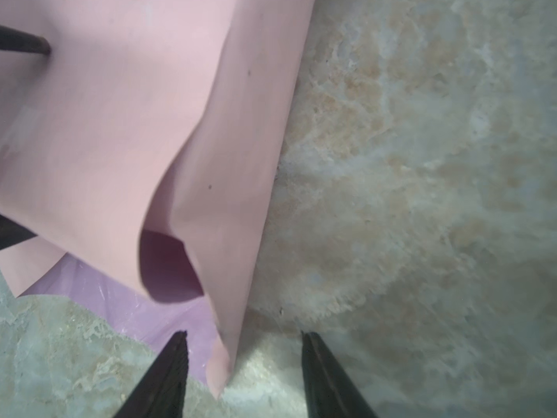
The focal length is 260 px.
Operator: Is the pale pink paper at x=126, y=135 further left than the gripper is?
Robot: yes
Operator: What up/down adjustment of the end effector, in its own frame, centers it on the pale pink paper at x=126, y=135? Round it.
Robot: 0.07m up
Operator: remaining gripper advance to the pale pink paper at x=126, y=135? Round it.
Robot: ~0.01m
